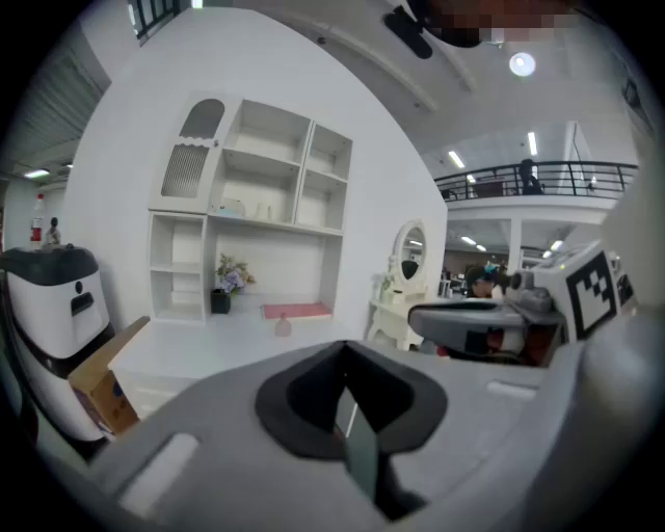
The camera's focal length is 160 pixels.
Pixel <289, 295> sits 116.0 centimeters from the camera.
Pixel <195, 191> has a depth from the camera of 57.9 centimeters.
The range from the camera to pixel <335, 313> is 107.0 centimeters.
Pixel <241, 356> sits 54.9 centimeters from the camera.
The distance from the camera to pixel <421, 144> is 272.5 centimeters.
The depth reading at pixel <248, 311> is 96.1 centimeters.
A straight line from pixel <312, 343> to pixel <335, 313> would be 35.5 centimeters long.
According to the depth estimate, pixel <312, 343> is 73.9 centimeters from the camera.
